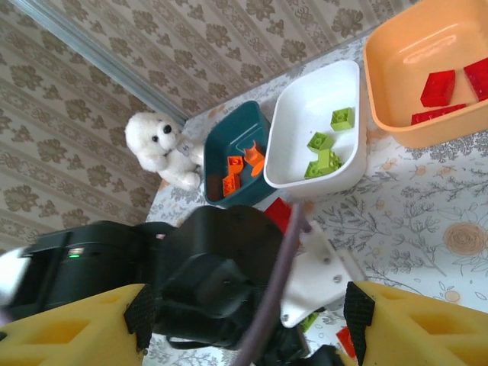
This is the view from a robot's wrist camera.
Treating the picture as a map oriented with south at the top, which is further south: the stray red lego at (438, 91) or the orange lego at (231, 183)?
the stray red lego
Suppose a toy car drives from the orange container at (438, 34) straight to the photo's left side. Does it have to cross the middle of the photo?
yes
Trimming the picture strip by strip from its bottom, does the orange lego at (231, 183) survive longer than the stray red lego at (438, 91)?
no
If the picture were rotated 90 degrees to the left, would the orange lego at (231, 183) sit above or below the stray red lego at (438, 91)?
below
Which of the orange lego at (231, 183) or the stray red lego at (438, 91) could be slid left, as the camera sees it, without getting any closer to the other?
the orange lego
